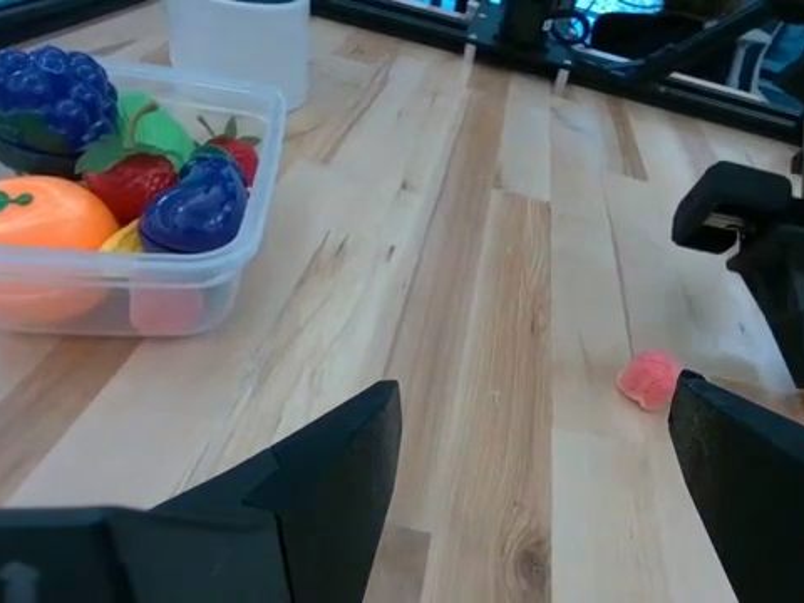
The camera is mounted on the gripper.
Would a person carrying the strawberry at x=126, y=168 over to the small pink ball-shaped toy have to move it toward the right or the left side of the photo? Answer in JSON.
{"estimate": "right"}
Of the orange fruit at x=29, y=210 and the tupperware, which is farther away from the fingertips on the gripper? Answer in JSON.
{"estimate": "orange fruit"}
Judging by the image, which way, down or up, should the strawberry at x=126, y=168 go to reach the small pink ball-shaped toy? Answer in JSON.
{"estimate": "down"}
